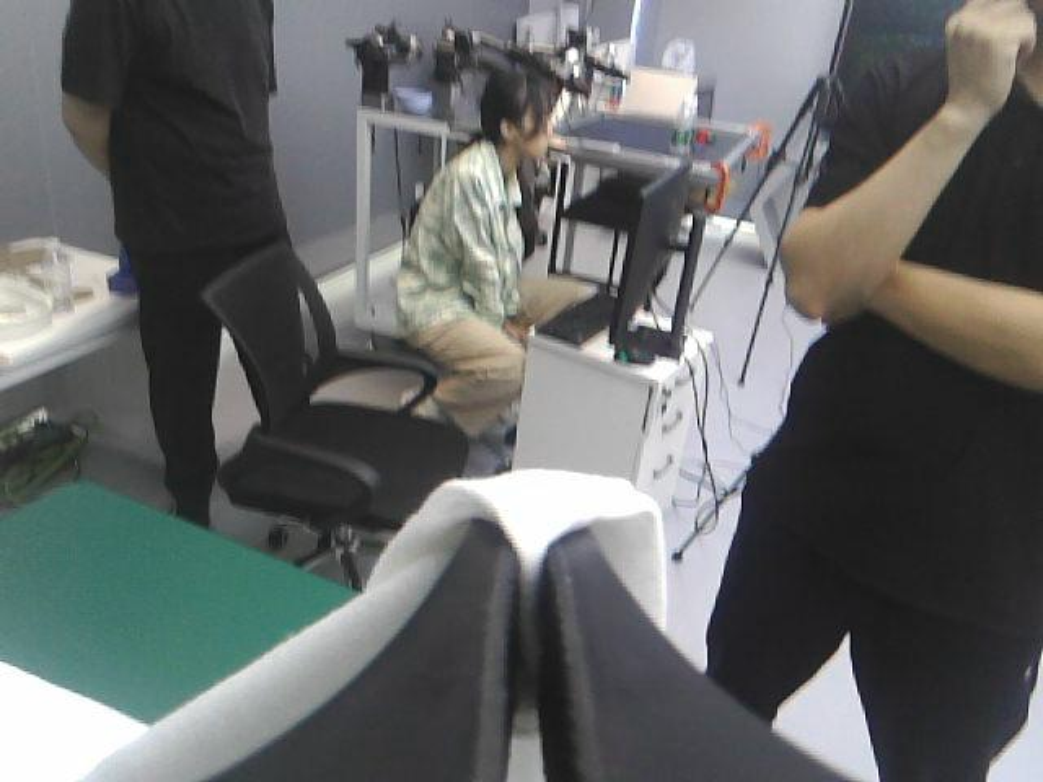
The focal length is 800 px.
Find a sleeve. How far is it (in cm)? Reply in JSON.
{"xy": [100, 39], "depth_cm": 161.5}
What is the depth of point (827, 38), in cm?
466.1
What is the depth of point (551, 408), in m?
2.250
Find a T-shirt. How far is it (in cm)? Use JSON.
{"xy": [183, 69], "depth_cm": 167.8}
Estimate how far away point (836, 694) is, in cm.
192.3
